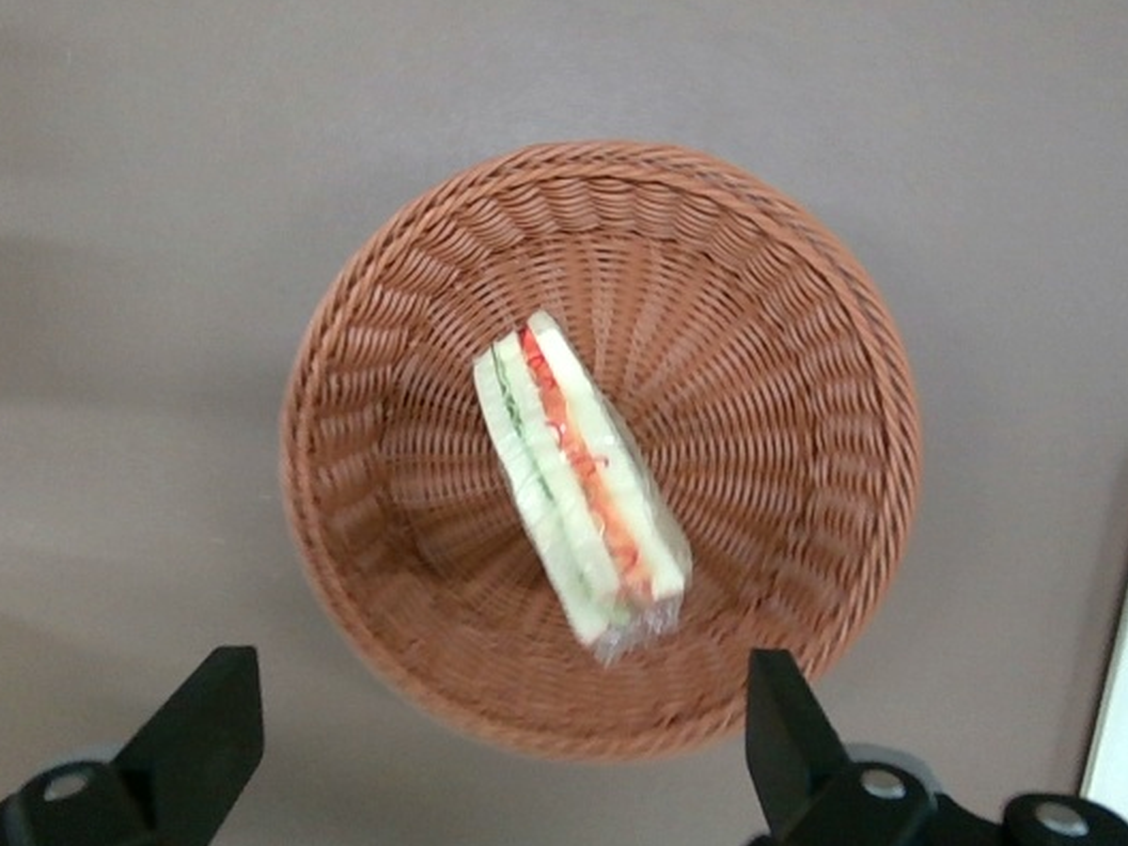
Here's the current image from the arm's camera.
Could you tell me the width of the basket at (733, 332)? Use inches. 11.4
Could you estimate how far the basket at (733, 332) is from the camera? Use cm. 41.0
